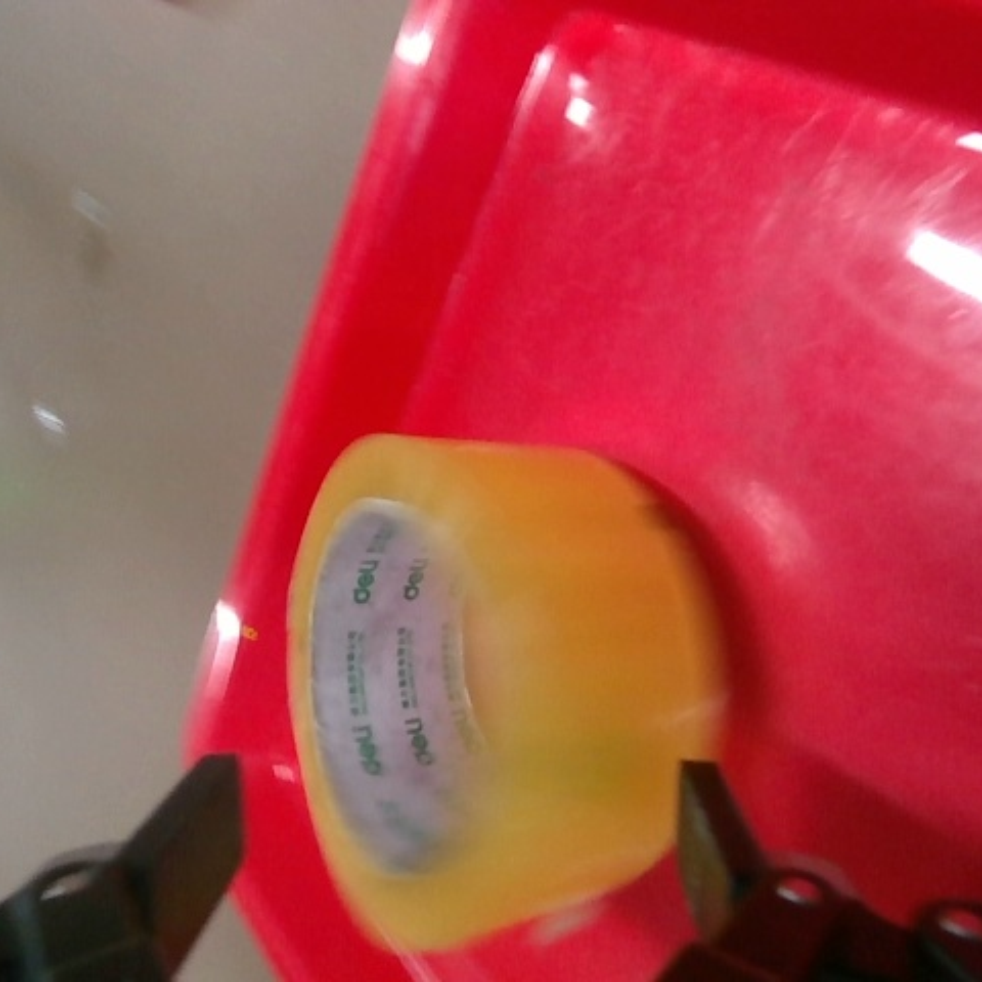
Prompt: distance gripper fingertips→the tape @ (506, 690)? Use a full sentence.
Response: Distance from the claw tips to the tape @ (506, 690) is estimated at 3.4 cm.

